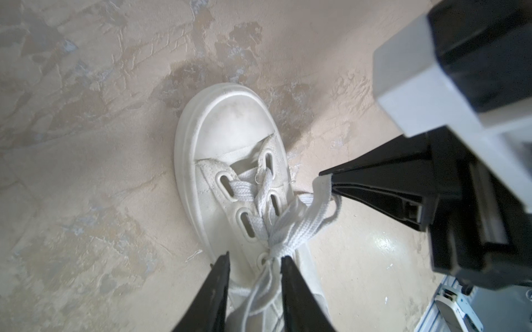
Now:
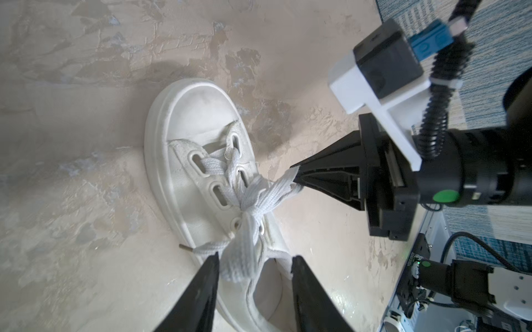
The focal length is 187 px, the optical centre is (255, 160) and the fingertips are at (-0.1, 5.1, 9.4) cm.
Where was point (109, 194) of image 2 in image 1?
[118, 243]
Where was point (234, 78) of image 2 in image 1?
[231, 72]
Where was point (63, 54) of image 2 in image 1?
[28, 108]
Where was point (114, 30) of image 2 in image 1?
[73, 59]
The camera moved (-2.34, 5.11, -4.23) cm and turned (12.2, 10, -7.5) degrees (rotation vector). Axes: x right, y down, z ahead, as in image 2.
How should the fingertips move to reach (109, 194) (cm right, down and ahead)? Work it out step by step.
Same point in image 1: (118, 243)
Lens distortion: small
Without the rotation = (118, 243) rotated by (-12.2, -10, 7.5) degrees = (18, 290)
Parallax in y = 290 − 194 = 96 px
Pixels from centre = 290 − 160 = 130 px
Depth = (focal length × move down − pixels from centre × move ahead) / parallax = (187 × 5.11 − 130 × (-4.23)) / 96 = (955.57 − (-549.9)) / 96 = 1505.47 / 96 = 15.7 cm
Right of the camera ≈ -12.3 cm
Down from the camera ≈ 2.7 cm
From the fingertips = (right, down, depth) − fingertips = (-12.3, 2.7, 15.7) − (-0.1, 5.1, 9.4) = (-12.2, -2.4, 6.3) cm
If I closed now, would that point be between the fingertips? no
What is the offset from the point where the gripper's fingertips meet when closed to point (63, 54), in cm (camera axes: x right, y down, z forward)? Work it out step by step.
Same point in image 1: (28, 108)
Lens distortion: small
Without the rotation = (28, 108) rotated by (-12.2, -10, 7.5) degrees = (-46, 104)
Parallax in x = -46 − 63 = -109 px
Pixels from centre = -46 − 255 = -301 px
Depth = (focal length × move right − pixels from centre × move ahead) / parallax = (187 × (-2.34) − (-301) × (-4.23)) / (-109) = (-437.58 − 1273.23) / (-109) = -1710.81 / (-109) = 15.7 cm
Right of the camera ≈ -16.2 cm
Down from the camera ≈ -8.5 cm
From the fingertips = (right, down, depth) − fingertips = (-16.2, -8.5, 15.7) − (-0.1, 5.1, 9.4) = (-16.1, -13.6, 6.3) cm
If I closed now, would that point be between the fingertips? no
